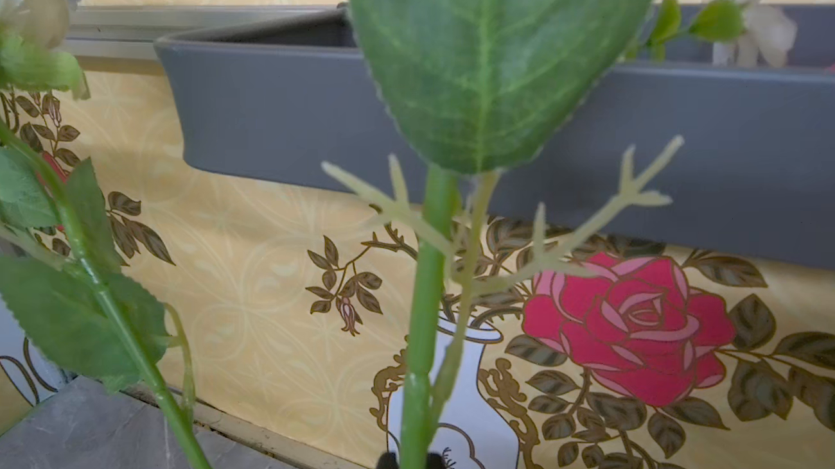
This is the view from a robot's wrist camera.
[request] If the centre marker had to be moved to sit on the bloom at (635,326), should the marker go right or left?
[reply] Right.
[request] Which side of the bloom do I nudge, left or right, so it ends up closer to the middle of the image?
[reply] Right.
